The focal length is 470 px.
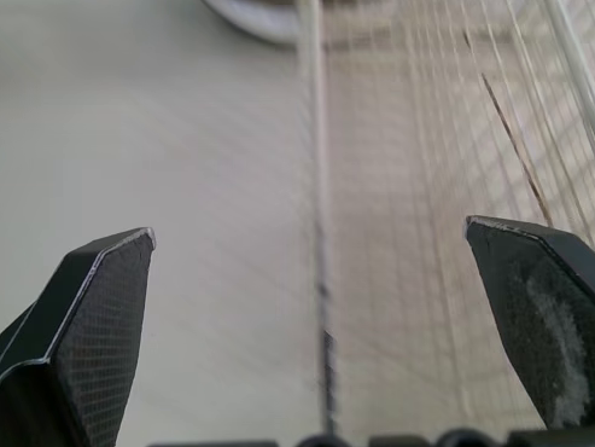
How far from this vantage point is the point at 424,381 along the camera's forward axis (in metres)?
0.228

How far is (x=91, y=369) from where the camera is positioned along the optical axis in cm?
6.7

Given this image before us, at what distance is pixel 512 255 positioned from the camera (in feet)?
0.283

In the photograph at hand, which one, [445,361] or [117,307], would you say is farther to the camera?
[445,361]

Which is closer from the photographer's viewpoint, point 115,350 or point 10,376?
point 10,376

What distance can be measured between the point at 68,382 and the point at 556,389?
0.072 m

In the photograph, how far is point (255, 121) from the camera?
0.283 metres

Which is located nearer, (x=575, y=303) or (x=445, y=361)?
(x=575, y=303)

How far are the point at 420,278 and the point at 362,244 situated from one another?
35 mm

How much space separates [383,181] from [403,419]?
0.128m

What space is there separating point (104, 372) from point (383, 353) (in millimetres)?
180

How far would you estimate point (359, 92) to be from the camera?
30.2cm

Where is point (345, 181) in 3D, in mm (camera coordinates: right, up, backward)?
(27, 24, -274)

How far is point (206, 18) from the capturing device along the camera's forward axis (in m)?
0.312

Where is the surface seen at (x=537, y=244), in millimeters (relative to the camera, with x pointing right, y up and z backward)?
(39, -3, -78)

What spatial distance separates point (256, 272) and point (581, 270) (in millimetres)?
184

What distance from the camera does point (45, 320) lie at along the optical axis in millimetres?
62

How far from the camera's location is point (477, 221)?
0.336 feet

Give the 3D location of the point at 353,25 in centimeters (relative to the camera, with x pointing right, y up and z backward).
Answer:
(3.4, 12.3, -29.0)

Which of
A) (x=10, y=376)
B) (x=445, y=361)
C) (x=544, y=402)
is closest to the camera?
(x=10, y=376)

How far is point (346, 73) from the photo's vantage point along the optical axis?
0.307m

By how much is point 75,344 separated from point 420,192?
0.236m

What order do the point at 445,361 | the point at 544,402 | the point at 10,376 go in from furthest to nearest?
the point at 445,361
the point at 544,402
the point at 10,376
